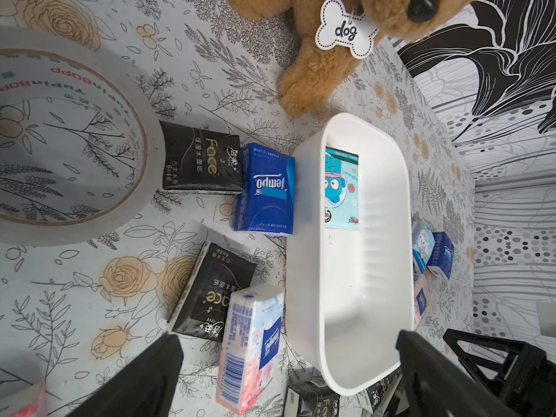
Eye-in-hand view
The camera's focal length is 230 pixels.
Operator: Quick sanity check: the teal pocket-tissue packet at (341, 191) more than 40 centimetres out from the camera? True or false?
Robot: False
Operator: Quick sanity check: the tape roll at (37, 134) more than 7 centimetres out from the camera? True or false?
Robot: True
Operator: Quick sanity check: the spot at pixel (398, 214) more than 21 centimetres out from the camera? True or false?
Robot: True
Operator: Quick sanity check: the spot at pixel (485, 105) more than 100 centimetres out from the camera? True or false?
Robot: False
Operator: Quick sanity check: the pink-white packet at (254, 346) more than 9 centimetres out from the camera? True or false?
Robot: True
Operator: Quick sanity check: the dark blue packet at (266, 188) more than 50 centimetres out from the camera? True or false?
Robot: False
